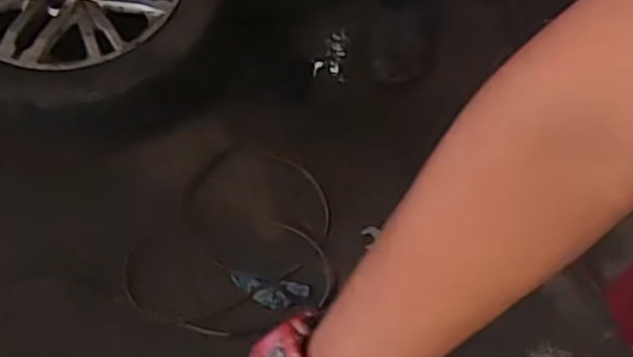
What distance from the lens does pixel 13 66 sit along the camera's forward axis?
1161 mm

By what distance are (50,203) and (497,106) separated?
1.043m

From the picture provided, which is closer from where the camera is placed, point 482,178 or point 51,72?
point 482,178

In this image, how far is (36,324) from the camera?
1235 mm

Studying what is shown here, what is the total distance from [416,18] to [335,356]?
3.754 feet

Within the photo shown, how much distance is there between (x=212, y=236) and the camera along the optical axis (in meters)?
1.292

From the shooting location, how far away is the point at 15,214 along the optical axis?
1.209 m

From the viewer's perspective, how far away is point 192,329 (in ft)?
3.906

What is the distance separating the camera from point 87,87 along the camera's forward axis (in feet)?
3.835

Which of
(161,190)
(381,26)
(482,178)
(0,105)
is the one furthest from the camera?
(381,26)

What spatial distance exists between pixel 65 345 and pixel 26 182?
0.287 m

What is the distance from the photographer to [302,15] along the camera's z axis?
1.417 m

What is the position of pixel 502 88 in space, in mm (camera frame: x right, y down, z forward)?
(84, -41, 328)

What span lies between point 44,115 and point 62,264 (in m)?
0.267

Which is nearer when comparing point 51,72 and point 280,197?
point 51,72

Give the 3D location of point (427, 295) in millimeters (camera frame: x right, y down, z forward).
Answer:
(56, 59, 368)

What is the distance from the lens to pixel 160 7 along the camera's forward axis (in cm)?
122.4

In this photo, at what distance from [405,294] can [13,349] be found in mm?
1036

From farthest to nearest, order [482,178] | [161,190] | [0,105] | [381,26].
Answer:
[381,26], [161,190], [0,105], [482,178]

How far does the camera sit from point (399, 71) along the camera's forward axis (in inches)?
56.38

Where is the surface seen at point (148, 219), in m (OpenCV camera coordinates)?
(-0.296, 0.072, 1.274)

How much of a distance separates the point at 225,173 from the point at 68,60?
324 mm

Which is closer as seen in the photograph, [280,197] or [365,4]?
[280,197]
